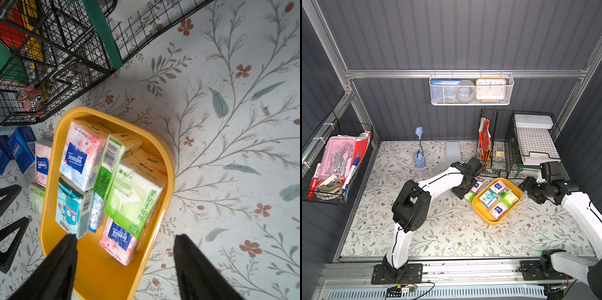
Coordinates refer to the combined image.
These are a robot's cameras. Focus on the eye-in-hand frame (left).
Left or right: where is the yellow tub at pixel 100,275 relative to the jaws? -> Left.
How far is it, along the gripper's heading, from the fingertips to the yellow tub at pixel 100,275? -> Around 3.6 in.
